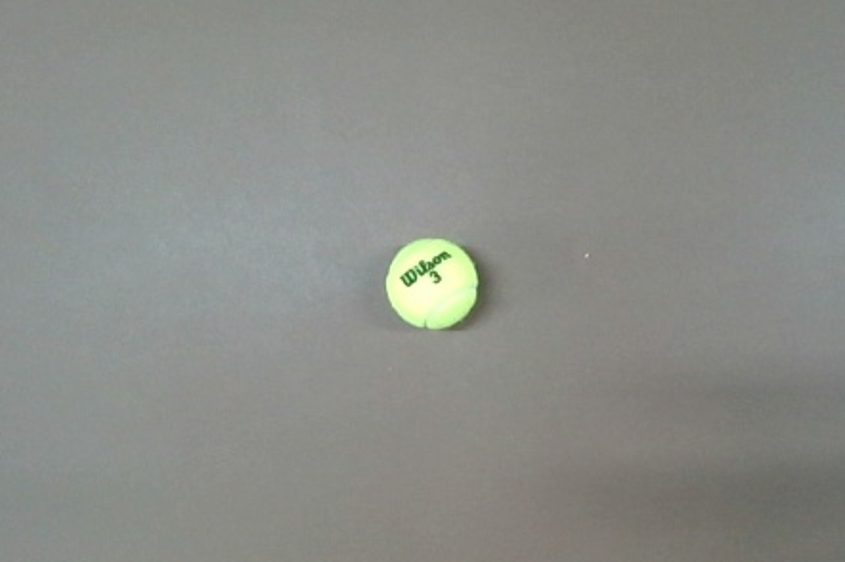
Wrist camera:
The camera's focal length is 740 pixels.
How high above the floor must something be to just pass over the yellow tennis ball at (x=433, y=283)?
Its top is 6.2 centimetres up.
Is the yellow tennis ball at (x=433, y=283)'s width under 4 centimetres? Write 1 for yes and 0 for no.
0
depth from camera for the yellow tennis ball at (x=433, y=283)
The yellow tennis ball at (x=433, y=283) sits about 53.7 centimetres away.
